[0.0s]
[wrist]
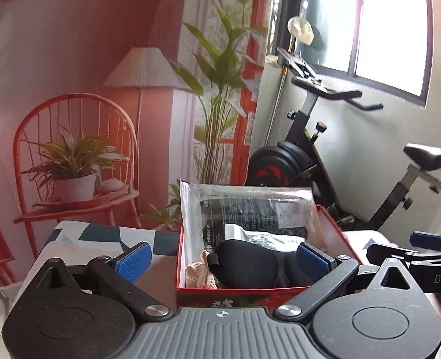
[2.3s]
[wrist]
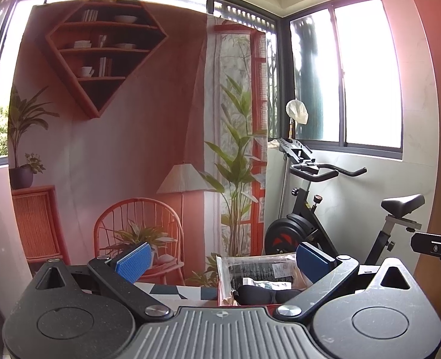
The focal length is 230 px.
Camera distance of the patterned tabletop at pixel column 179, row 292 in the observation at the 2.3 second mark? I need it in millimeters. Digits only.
760
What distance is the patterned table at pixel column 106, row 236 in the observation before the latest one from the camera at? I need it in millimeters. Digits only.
481
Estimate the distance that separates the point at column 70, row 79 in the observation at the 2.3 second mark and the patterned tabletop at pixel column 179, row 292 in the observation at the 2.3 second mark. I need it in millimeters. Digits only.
922
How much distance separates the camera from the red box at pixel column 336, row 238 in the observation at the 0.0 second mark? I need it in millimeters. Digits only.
395
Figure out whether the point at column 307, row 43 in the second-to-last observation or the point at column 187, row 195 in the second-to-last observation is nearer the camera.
point at column 187, row 195 in the second-to-last observation
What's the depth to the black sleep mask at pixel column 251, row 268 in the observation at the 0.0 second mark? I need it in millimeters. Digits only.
297
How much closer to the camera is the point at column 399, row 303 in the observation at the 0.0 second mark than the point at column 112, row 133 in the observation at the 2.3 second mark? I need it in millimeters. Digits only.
745
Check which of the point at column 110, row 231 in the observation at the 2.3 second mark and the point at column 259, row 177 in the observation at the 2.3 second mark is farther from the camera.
point at column 259, row 177 in the observation at the 2.3 second mark
